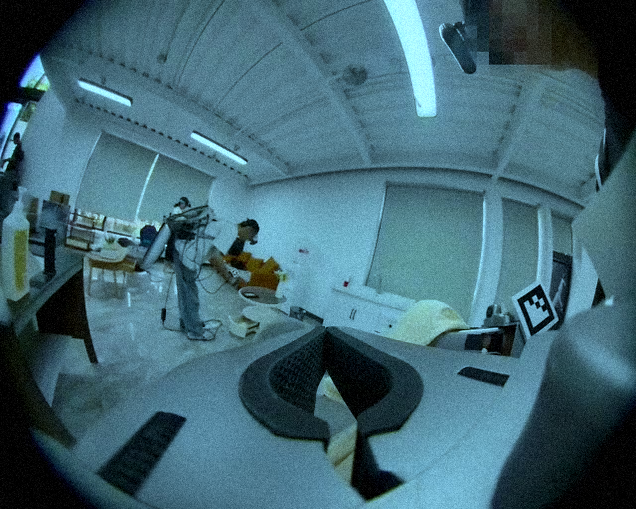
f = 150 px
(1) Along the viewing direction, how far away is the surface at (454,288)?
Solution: Estimated at 1.58 m.
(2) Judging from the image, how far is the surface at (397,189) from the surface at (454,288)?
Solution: Estimated: 1.71 m.
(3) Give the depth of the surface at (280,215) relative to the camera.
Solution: About 3.30 m from the camera.
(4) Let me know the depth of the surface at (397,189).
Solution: The depth is 2.18 m.
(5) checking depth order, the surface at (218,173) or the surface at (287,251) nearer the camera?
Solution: The surface at (287,251).
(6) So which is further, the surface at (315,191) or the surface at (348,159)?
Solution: I think the surface at (315,191).
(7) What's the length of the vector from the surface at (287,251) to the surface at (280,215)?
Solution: That's roughly 0.91 m.
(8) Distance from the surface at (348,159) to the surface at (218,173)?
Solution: approx 3.59 m
